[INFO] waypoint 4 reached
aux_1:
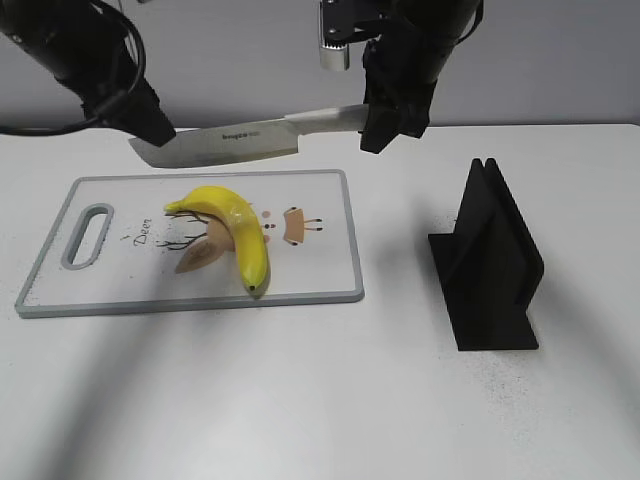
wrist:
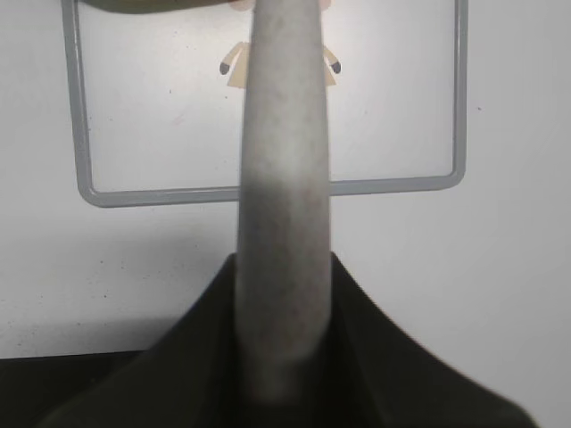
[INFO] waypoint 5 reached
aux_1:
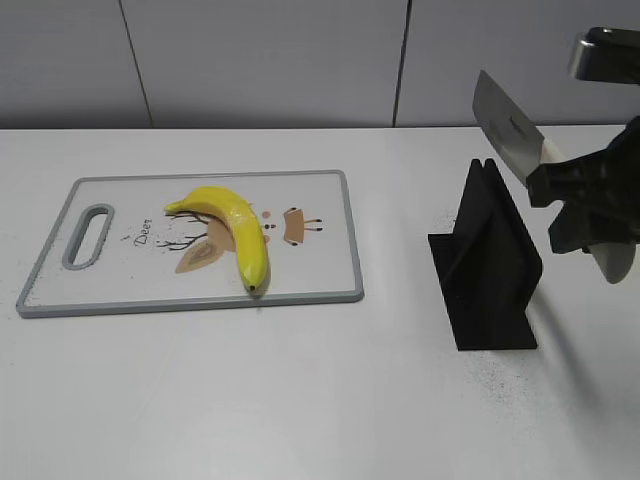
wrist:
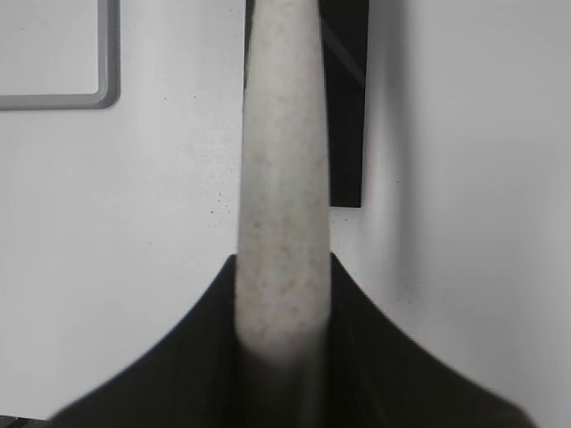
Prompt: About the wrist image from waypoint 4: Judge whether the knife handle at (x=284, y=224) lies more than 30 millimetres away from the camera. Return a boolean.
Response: true

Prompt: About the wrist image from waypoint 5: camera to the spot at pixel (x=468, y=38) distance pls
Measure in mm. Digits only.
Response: 268

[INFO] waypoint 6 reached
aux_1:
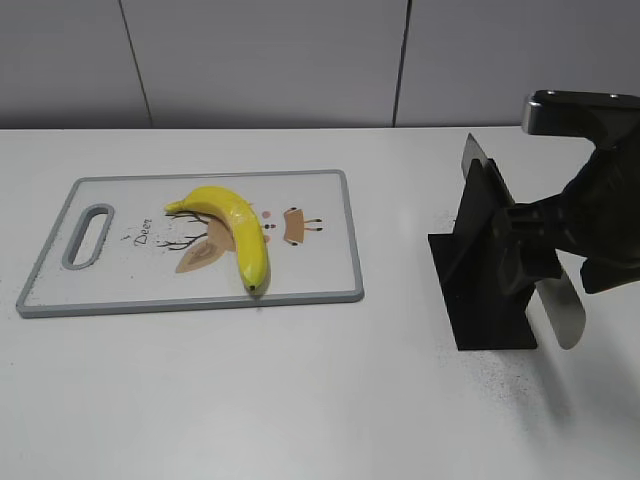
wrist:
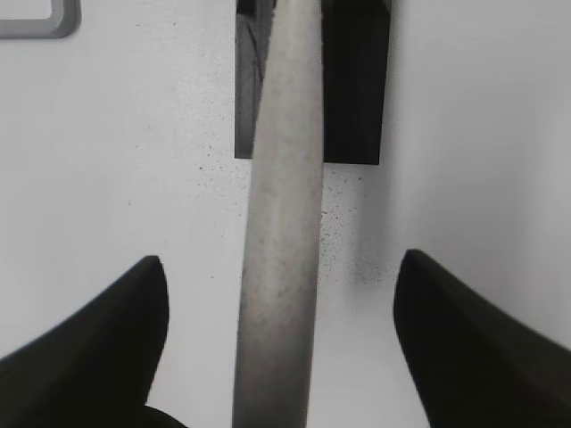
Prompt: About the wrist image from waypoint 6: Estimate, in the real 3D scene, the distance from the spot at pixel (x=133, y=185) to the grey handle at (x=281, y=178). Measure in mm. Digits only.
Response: 177

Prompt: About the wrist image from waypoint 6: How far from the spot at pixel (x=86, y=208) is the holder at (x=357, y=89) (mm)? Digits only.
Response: 167

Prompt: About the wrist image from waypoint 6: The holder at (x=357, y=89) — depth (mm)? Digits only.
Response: 225

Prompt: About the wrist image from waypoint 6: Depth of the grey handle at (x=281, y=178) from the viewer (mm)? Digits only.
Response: 96

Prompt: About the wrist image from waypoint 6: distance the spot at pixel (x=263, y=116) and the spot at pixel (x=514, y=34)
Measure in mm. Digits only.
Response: 177

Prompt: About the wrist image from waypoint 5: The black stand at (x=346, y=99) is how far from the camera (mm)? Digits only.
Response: 274

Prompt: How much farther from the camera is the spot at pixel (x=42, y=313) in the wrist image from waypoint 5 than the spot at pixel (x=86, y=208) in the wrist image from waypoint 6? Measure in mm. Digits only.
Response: 51

